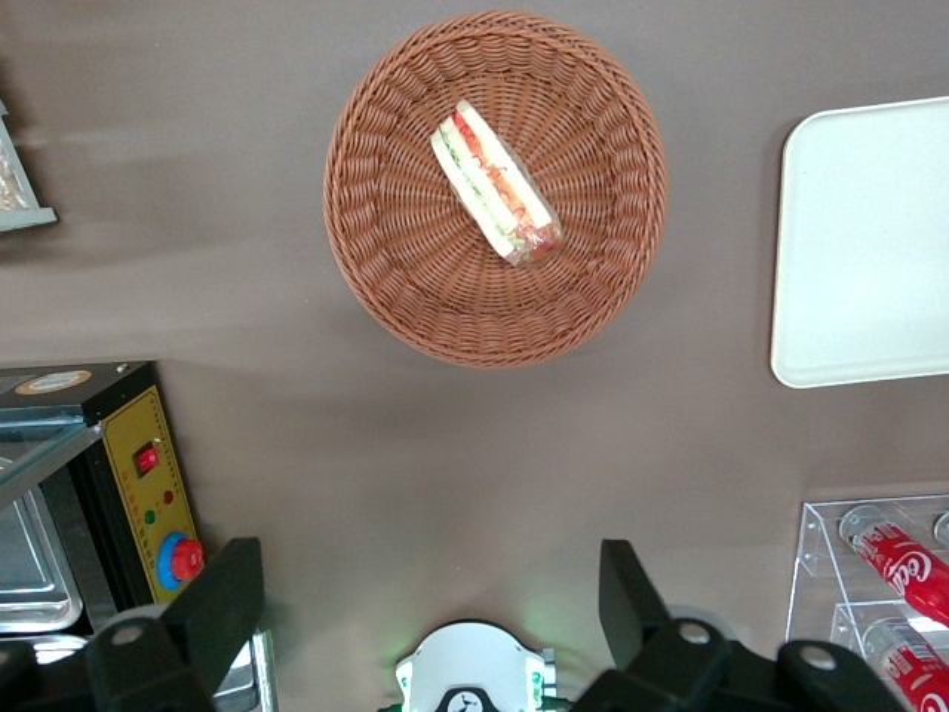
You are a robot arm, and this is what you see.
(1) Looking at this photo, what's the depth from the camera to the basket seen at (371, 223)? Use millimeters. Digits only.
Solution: 534
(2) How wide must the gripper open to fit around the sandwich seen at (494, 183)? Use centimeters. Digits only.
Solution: 5.4
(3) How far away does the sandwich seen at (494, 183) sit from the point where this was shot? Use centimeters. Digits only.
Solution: 44.5
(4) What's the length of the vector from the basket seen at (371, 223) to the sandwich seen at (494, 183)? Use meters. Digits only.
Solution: 0.143
